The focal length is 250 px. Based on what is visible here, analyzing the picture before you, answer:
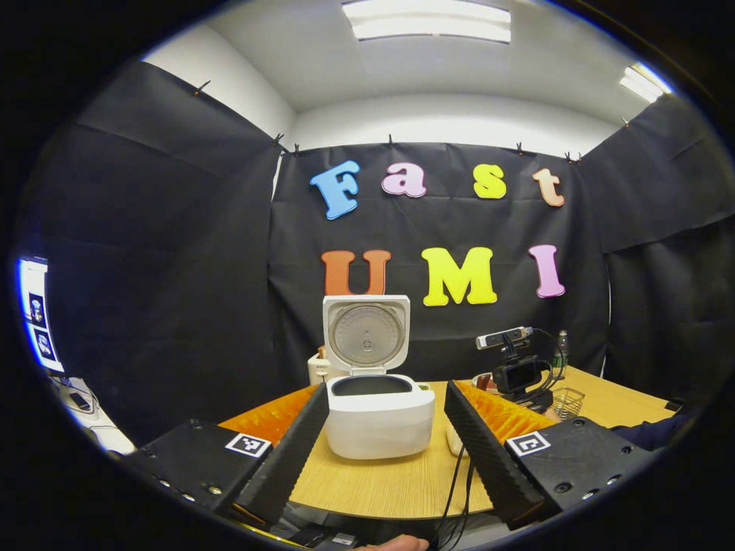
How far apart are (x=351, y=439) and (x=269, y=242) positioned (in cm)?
106.3

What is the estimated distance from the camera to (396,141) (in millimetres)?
1217

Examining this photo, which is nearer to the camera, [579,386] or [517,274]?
[579,386]

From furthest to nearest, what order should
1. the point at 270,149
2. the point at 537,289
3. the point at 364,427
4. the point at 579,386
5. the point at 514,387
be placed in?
the point at 270,149 → the point at 537,289 → the point at 579,386 → the point at 364,427 → the point at 514,387

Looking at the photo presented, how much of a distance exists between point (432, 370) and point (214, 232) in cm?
115.0

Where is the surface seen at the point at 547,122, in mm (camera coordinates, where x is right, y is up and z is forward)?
(1409, 1459, 1181)

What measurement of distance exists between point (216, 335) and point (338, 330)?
0.55m

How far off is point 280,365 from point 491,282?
1110 mm

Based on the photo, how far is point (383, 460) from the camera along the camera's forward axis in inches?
14.74

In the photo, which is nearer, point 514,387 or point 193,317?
point 514,387

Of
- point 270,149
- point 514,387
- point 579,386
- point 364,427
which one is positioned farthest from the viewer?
point 270,149

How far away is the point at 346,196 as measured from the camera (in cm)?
119.4

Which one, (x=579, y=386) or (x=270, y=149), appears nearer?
(x=579, y=386)

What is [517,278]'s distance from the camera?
1020mm

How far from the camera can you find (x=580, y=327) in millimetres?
903

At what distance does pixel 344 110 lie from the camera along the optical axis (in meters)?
1.74

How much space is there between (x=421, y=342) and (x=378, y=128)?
5.858 ft

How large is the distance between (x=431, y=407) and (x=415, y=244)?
888mm

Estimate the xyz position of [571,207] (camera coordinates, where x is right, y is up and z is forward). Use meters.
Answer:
(1.156, 0.462, 0.986)

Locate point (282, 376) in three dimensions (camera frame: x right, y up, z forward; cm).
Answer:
(-42.5, -54.8, 104.7)

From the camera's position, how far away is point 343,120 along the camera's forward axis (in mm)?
1704

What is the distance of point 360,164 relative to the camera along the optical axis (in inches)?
47.71

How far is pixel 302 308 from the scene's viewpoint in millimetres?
1096
